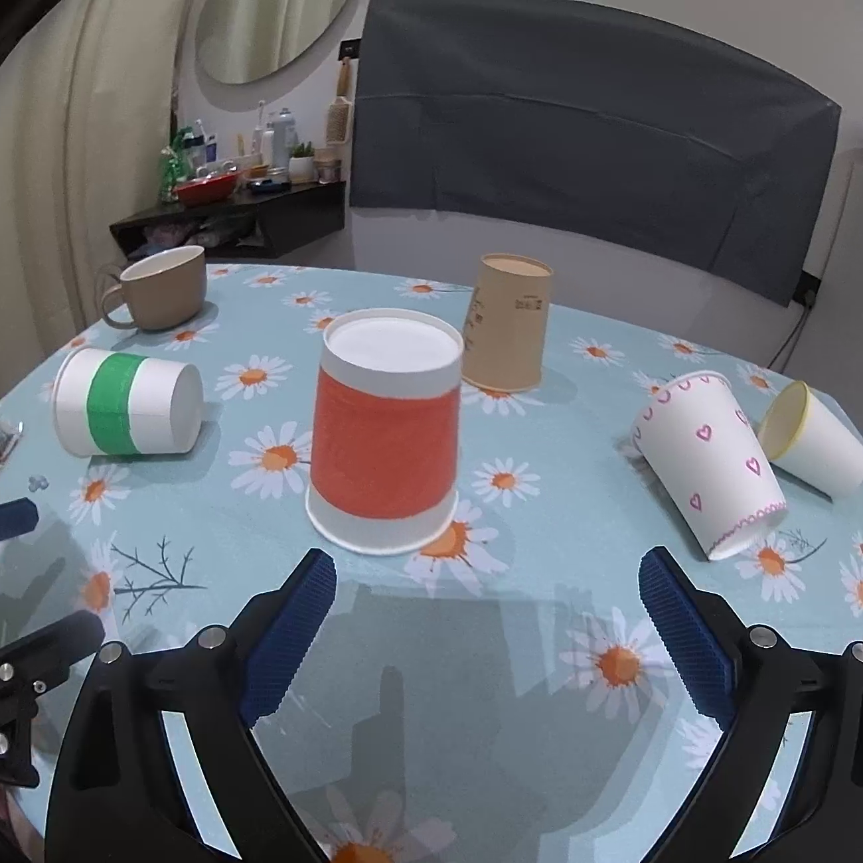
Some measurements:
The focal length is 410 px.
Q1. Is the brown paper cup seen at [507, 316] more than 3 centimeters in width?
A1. Yes

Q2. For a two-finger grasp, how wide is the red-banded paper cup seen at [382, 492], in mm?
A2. 58 millimeters

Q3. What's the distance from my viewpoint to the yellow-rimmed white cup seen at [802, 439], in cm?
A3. 23 centimeters

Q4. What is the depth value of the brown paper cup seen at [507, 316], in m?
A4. 0.26 meters

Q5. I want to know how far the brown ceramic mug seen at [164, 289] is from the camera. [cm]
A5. 28 centimeters

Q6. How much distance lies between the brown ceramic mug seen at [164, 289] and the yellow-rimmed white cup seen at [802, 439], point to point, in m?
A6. 0.56 meters

